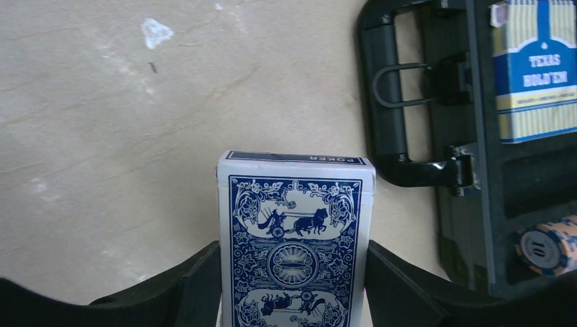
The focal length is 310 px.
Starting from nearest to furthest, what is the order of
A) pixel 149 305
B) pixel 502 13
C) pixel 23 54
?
pixel 149 305
pixel 23 54
pixel 502 13

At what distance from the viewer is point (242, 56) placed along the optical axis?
204mm

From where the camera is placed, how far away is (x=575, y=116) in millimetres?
212

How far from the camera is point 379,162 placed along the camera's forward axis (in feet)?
0.727

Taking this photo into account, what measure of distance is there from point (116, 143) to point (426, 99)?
0.659ft

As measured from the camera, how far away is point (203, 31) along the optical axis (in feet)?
0.644

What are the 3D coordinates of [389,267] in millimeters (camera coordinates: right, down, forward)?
(33, 34, 101)

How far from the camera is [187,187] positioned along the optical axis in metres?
0.198

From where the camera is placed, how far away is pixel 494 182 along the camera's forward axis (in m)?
0.202

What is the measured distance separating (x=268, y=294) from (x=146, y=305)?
7.7 cm

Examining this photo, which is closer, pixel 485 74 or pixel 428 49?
pixel 485 74

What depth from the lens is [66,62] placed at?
17.6 centimetres

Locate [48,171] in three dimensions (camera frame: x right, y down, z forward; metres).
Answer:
(-0.134, 0.004, 0.176)

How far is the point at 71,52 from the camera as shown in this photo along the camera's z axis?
0.176 metres

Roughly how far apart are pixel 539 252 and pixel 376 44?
19.7cm

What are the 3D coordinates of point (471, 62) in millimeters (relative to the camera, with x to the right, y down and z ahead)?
(118, -65, 194)

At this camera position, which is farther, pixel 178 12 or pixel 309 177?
pixel 178 12

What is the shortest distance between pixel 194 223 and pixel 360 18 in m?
0.178

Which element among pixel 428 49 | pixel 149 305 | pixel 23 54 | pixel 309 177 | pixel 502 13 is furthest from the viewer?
pixel 428 49

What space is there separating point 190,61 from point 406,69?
0.148 meters

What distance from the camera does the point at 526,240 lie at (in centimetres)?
23.3

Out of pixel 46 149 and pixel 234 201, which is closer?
pixel 234 201
